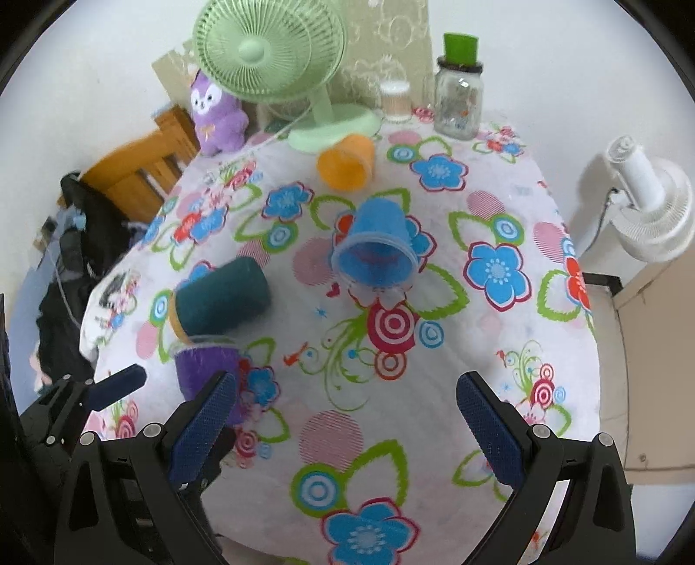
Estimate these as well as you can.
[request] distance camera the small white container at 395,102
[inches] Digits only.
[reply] 15.0
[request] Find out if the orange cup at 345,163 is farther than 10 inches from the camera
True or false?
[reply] True.
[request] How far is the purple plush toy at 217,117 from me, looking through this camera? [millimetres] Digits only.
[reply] 406
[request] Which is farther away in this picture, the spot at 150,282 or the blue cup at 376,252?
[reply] spot at 150,282
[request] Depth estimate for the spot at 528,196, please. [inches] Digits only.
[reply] 11.6
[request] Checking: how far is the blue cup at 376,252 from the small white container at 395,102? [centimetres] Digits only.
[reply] 31.8
